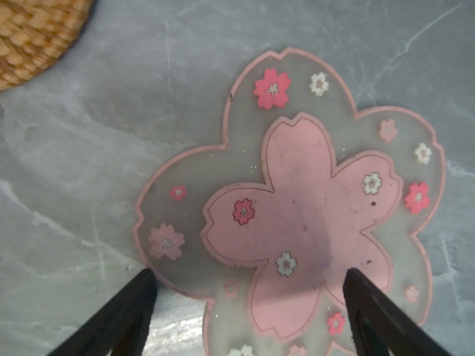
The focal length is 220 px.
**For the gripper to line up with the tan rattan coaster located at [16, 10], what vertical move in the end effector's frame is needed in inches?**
up: 3.8 inches

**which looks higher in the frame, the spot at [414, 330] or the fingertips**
the fingertips

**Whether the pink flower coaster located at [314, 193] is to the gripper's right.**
yes

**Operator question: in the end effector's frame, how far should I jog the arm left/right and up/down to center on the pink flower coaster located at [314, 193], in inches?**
right: 1.3 inches and up: 0.9 inches

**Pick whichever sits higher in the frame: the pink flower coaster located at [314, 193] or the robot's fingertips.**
the pink flower coaster located at [314, 193]

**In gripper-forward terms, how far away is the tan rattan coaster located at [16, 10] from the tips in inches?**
1.5 inches

